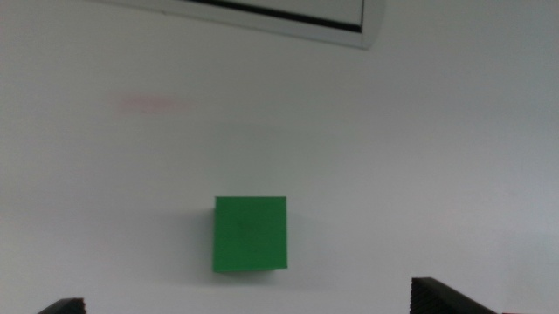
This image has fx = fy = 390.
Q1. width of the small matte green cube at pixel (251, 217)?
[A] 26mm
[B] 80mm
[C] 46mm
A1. [C]

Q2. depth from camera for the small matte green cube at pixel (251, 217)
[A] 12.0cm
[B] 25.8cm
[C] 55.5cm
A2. [B]

